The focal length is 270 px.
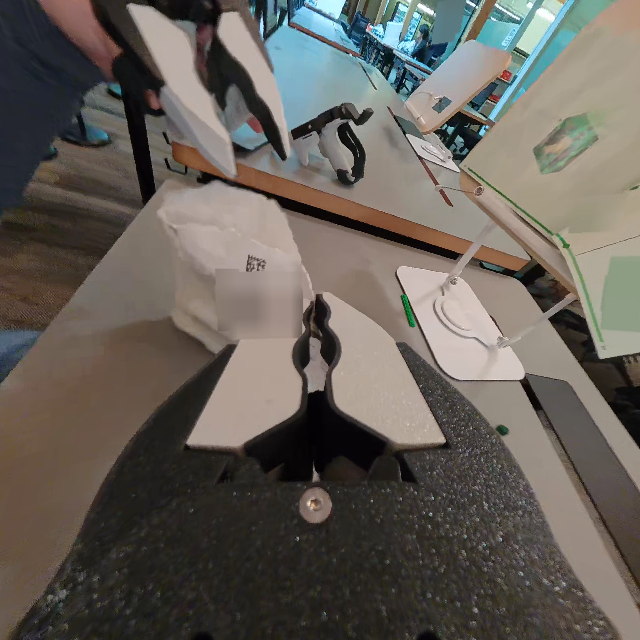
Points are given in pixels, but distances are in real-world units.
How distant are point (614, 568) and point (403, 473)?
16.32 inches

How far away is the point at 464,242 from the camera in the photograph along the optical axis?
1.832ft

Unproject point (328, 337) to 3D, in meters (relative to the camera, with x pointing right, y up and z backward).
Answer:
(0.003, -0.007, -0.103)

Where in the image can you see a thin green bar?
[407,311]

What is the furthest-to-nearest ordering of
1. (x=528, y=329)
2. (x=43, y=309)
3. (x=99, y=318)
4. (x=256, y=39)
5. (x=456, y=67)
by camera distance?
(x=43, y=309) → (x=456, y=67) → (x=528, y=329) → (x=99, y=318) → (x=256, y=39)

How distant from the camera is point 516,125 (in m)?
0.351

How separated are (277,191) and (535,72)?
7.055 metres

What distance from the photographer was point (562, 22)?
170.65 inches

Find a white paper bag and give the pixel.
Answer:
(235, 263)

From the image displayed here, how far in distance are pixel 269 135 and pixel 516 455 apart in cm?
42.5

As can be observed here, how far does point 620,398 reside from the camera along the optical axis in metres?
1.527

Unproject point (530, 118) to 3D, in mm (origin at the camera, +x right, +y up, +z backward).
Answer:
(266, 254, -339)

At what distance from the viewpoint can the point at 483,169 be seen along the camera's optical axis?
375mm

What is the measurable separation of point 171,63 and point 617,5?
1.547 ft

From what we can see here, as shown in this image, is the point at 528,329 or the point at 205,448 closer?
the point at 205,448

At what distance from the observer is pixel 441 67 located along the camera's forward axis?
34.38 inches

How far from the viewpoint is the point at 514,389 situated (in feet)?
1.283

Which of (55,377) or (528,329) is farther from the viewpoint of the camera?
(528,329)

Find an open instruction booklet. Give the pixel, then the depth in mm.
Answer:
(554,156), 313 mm

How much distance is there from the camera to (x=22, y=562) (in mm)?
161
